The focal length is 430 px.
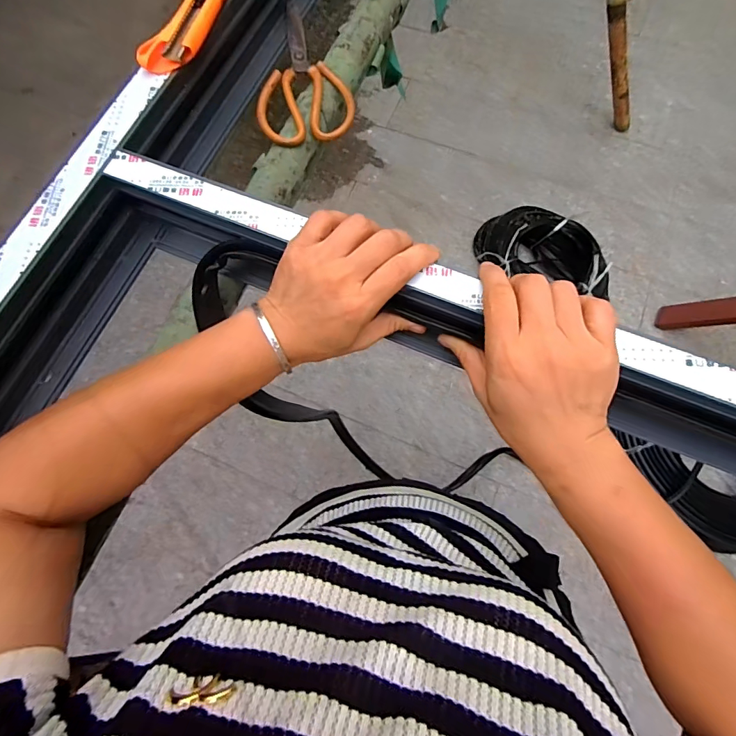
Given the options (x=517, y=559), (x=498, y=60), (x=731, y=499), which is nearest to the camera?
(x=517, y=559)

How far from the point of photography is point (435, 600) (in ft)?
0.897

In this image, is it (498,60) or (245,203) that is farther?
(498,60)

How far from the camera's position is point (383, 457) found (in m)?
1.415

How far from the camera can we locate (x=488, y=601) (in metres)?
0.278

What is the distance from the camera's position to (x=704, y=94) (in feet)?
5.867

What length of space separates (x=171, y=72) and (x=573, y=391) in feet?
1.421

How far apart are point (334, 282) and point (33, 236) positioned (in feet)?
0.830

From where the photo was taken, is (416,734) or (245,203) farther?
(245,203)

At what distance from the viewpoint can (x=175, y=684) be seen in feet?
0.740

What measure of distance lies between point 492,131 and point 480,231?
21.08 inches

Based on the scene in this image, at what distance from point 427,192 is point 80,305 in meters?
1.483

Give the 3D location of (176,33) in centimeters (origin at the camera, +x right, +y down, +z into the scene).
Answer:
(-17.7, -31.0, 36.6)

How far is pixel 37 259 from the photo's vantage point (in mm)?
334

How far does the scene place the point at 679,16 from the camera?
181.2 centimetres

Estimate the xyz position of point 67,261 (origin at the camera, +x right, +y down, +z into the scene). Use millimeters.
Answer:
(-253, -92, 356)

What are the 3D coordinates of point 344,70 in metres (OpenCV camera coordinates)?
(-0.026, -0.341, 0.454)

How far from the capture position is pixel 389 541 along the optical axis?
0.376 metres

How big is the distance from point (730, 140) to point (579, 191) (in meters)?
0.619

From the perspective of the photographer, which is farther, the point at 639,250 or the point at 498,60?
the point at 498,60

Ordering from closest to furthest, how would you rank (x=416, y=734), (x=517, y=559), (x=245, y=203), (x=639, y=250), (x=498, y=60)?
(x=416, y=734) → (x=245, y=203) → (x=517, y=559) → (x=639, y=250) → (x=498, y=60)

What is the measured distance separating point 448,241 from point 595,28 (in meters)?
1.206

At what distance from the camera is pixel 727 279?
4.843ft
